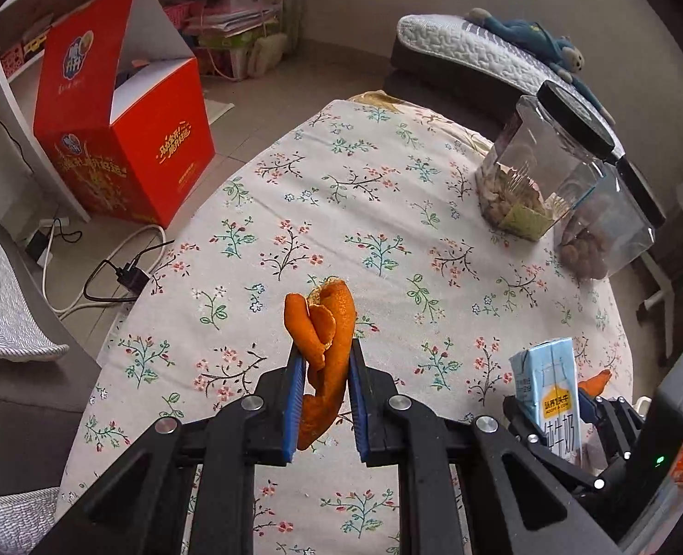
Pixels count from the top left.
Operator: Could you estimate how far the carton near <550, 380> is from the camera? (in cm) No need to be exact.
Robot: 15 cm
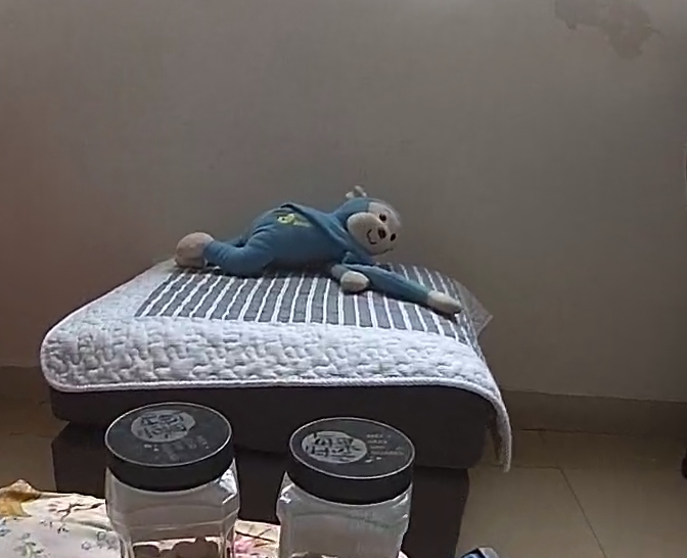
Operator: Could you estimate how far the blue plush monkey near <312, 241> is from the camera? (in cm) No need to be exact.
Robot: 101 cm
